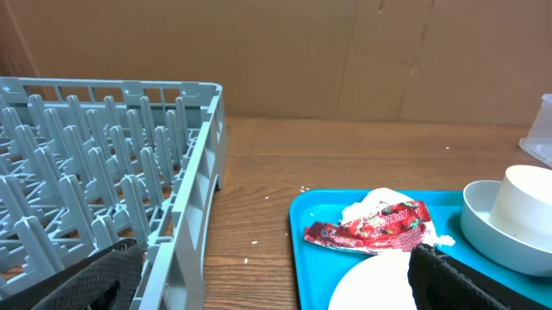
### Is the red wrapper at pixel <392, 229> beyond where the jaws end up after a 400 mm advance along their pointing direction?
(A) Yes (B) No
B

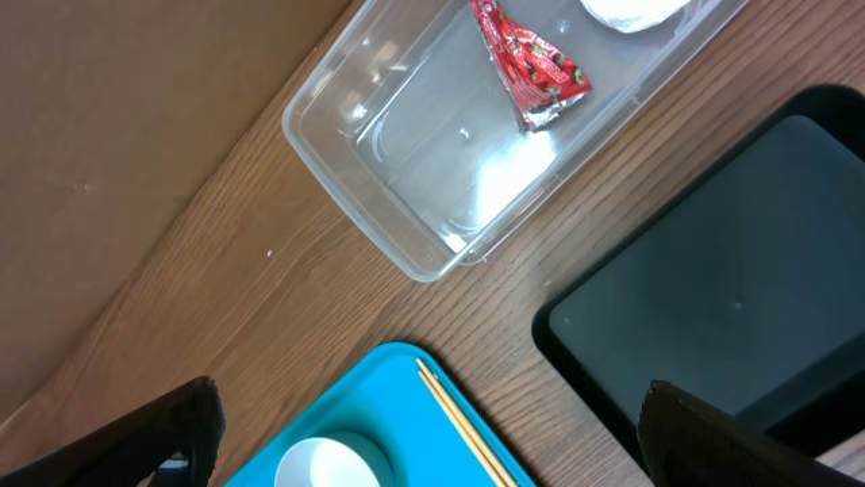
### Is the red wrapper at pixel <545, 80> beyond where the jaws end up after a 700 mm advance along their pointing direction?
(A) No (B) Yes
A

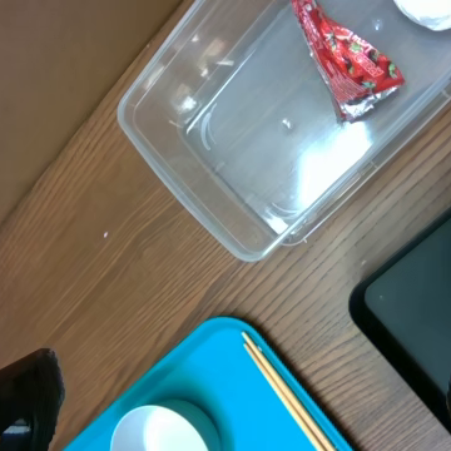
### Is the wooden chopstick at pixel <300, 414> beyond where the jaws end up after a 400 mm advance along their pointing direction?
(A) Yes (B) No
B

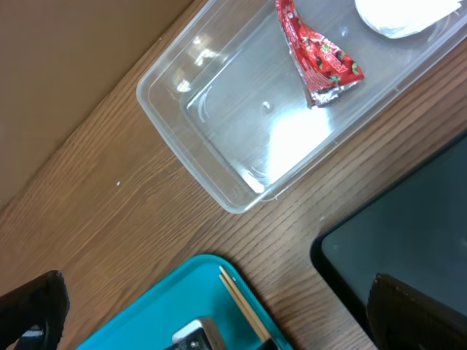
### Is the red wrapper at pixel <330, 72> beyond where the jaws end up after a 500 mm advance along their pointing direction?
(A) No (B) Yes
A

